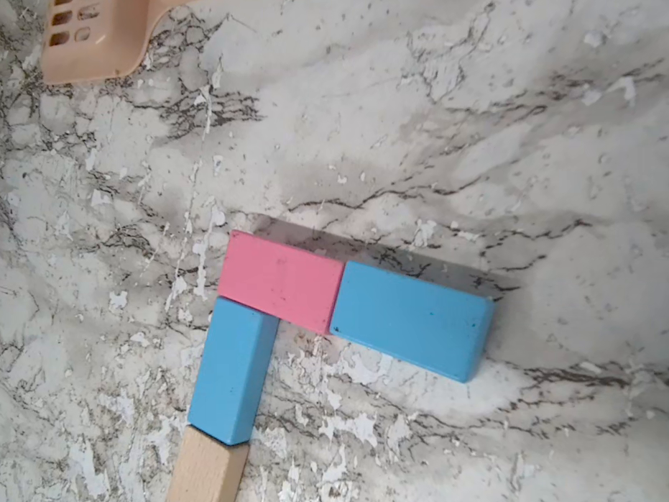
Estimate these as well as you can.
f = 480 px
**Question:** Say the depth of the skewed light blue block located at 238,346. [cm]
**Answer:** 21.4 centimeters

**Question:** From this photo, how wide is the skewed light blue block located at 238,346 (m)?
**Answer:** 0.030 meters

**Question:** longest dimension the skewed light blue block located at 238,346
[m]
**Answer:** 0.057 meters

